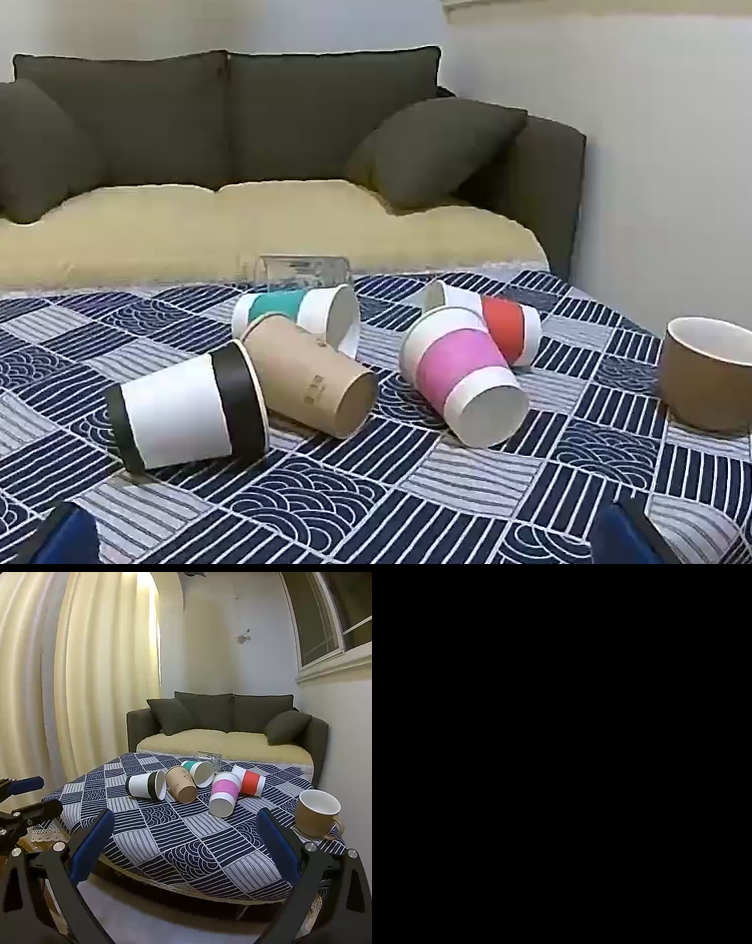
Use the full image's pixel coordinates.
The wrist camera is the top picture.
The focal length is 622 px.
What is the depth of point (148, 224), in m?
1.032
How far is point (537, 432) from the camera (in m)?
0.431
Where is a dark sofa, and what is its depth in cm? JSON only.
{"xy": [226, 167], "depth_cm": 144.1}
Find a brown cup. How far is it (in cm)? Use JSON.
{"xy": [311, 383], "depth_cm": 40.2}
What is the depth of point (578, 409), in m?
0.467
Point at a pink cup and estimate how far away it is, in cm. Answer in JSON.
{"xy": [462, 383], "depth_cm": 40.2}
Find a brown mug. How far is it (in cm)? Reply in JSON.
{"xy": [723, 372], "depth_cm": 40.1}
